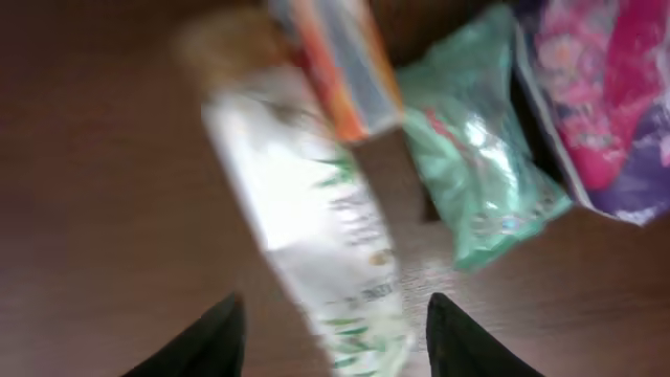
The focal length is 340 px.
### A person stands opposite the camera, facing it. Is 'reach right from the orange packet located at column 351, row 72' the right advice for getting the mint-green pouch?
No

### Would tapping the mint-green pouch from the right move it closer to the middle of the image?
Yes

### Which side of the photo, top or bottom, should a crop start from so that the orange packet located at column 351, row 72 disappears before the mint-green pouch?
Top

